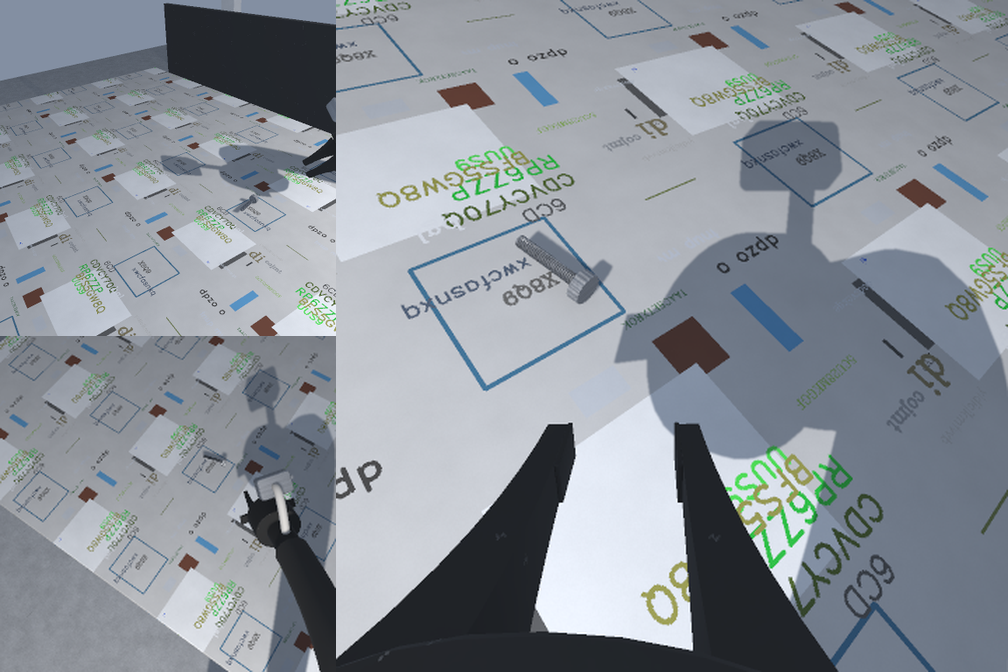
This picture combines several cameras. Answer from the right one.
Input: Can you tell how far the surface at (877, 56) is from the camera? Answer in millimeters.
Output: The surface at (877, 56) sits about 504 mm away.
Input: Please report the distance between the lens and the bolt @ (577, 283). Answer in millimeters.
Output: Looks like 218 mm.
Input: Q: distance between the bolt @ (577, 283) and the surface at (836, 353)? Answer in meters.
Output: About 0.160 m.
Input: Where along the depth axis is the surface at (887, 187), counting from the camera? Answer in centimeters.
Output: 36.2 cm.
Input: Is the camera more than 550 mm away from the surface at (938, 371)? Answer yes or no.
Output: no
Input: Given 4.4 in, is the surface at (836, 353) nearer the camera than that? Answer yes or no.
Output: no
